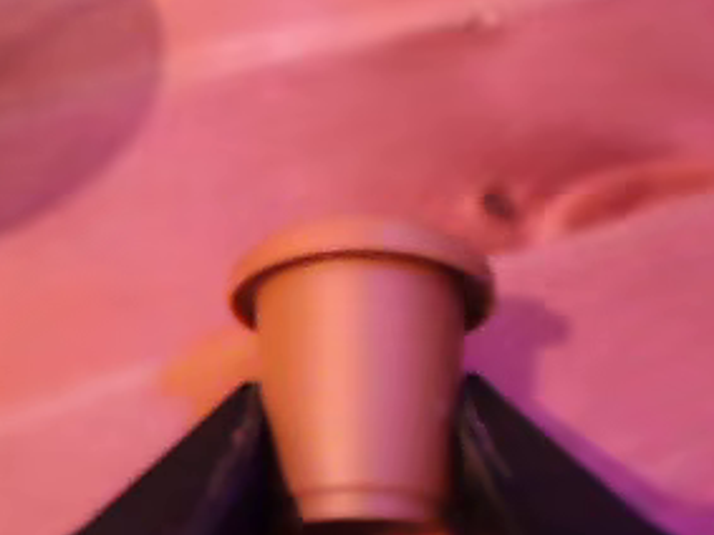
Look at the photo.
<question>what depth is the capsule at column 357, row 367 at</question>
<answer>It's about 0.120 m away.</answer>
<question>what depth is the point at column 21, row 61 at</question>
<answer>It's about 0.168 m away.</answer>
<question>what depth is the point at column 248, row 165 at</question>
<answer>It's about 0.162 m away.</answer>
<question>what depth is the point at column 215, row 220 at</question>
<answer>It's about 0.156 m away.</answer>
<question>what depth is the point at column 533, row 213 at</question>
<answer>It's about 0.164 m away.</answer>
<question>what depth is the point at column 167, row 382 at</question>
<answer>It's about 0.141 m away.</answer>
